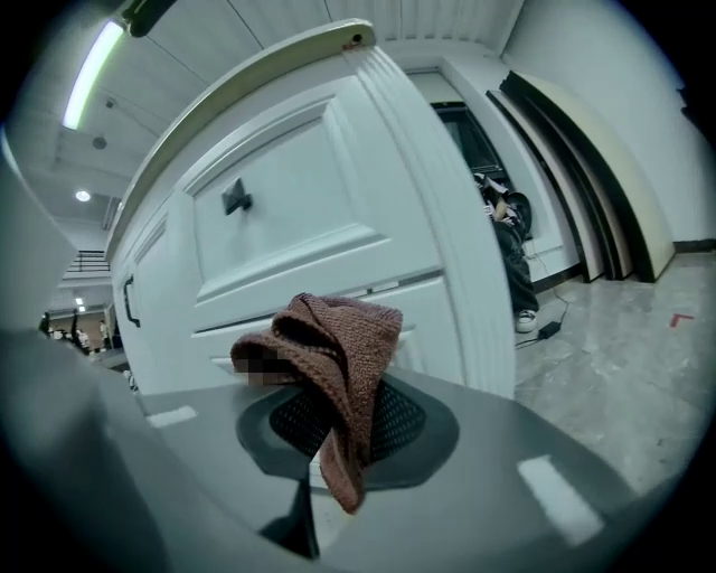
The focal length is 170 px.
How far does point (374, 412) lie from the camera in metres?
0.086

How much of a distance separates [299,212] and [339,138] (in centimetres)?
7.6

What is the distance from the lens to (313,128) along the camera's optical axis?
0.418ft

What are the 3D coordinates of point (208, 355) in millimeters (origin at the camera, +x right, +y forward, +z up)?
(-183, 157, -91)

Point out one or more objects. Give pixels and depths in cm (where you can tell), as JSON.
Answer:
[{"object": "cloth", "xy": [336, 358]}, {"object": "cabinet", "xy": [303, 213], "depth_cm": 13.4}]

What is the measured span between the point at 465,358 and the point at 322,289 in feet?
0.418

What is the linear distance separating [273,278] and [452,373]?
169 mm

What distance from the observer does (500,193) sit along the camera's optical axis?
0.806 metres

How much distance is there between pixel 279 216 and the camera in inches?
5.45

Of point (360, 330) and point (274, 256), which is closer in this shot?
point (360, 330)

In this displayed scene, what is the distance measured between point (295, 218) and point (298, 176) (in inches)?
1.60

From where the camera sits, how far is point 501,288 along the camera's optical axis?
4.27 inches

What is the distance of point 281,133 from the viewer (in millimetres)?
132

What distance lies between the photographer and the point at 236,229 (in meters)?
0.148

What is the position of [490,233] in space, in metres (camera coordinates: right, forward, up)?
(0.102, 0.108, 0.037)

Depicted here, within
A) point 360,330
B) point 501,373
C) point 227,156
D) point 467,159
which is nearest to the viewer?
point 360,330

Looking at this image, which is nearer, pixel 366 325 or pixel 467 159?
pixel 366 325

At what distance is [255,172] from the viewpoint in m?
0.141
